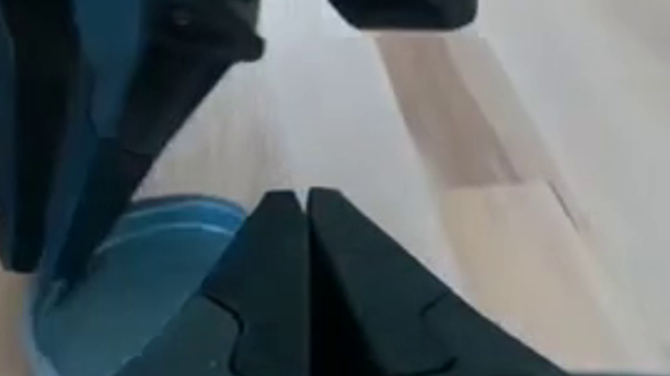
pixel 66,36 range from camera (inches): 8
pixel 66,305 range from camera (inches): 8
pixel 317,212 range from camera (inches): 4
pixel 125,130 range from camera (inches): 7
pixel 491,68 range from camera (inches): 13
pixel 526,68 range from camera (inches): 13
